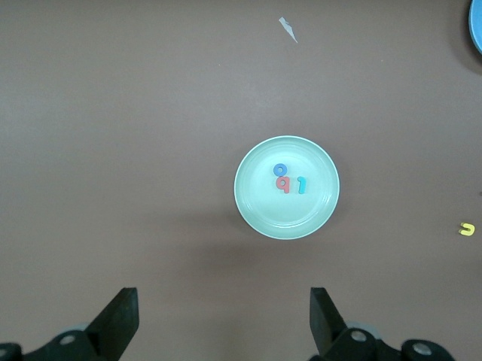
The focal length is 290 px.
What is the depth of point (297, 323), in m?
0.604
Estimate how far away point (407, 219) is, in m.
0.572
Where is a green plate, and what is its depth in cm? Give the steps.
Pixel: (287, 182)
Endpoints: (234, 188), (339, 188)
Size in pixels = 339 - 234 = 105 px
True size ~ 19.5 cm
Depth = focal length * true size / size in pixels = 290 * 19.5 / 105 = 53.9 cm
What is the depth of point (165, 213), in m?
0.583
